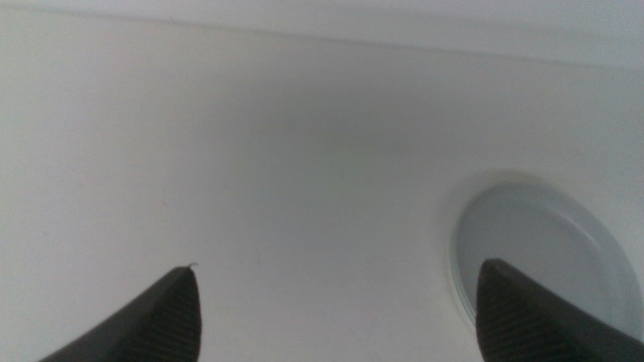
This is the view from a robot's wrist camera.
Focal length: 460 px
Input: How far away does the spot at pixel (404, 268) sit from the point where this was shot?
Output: 41.9 cm
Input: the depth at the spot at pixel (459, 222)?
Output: 45.6 cm
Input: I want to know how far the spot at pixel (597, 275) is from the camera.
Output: 46.8 cm
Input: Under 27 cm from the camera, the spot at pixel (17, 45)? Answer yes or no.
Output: No
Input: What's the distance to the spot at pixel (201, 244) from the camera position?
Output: 38.7 cm
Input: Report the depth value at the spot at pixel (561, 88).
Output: 61.2 cm
